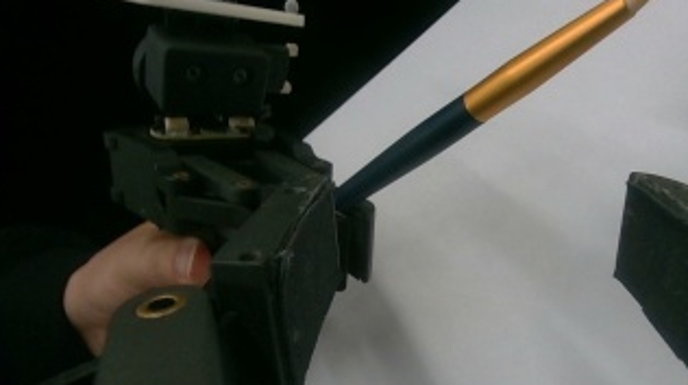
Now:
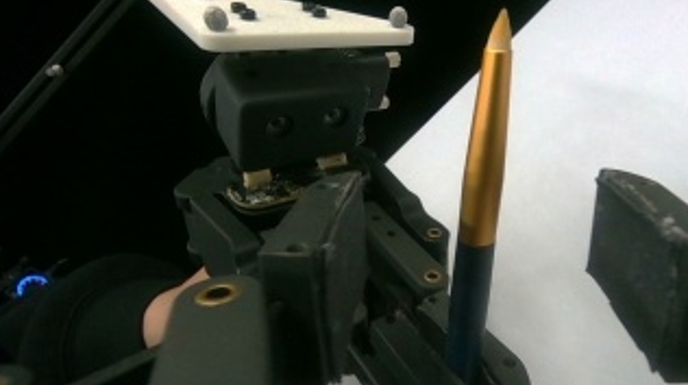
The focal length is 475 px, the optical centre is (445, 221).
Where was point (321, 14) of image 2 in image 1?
moved
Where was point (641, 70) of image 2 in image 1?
hidden
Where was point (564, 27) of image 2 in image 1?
[466, 28]
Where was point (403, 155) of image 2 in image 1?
[317, 135]
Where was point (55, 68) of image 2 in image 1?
out of view
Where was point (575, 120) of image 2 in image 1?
hidden
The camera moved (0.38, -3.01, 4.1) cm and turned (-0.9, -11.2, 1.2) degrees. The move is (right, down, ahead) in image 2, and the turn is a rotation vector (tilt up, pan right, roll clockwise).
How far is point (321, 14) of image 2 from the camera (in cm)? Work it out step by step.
In image 1: it moved, so can't triangulate
Depth by eye ≈ 16.5 cm
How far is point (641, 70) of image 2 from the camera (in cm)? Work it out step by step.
In image 1: hidden, so can't triangulate
Depth by eye ≈ 29.5 cm
